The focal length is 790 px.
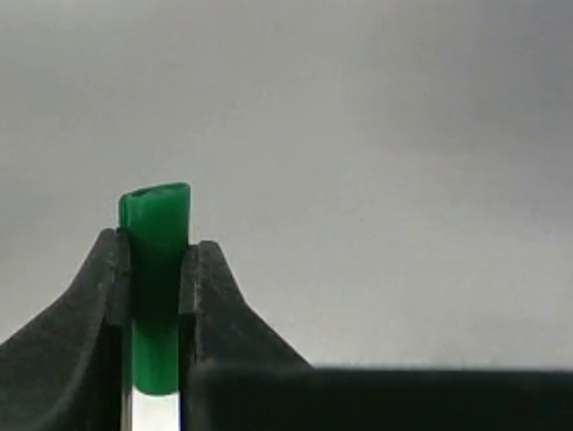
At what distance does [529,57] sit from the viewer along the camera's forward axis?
23.0 cm

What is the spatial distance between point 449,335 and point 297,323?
0.046 meters

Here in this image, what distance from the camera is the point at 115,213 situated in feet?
0.862

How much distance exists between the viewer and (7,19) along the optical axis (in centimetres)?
26.7

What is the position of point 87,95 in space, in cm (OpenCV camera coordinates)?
(-6.8, -4.1, 26.2)

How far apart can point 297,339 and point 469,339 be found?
5.1cm

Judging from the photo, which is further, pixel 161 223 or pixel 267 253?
pixel 267 253

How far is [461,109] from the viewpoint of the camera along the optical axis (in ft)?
0.773

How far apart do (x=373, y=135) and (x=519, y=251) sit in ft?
0.175

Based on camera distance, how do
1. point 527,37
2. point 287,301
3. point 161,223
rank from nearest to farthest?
point 161,223 → point 527,37 → point 287,301

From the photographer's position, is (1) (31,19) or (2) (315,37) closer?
(2) (315,37)

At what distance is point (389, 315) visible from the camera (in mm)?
245

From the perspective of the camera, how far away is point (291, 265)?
251mm

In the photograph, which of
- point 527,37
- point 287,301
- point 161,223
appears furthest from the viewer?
point 287,301

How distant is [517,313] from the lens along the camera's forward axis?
0.237m

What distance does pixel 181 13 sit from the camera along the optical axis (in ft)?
0.827

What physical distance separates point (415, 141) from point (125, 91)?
9.6 centimetres

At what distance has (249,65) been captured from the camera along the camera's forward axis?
0.248m

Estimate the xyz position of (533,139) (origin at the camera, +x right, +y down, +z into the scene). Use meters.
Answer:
(0.070, -0.022, 0.232)

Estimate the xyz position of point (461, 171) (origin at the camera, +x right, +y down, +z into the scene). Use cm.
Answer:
(5.1, -1.3, 23.7)

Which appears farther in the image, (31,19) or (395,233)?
(31,19)

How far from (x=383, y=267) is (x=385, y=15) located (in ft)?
0.250

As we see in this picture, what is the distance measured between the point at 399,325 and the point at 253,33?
10.1 cm
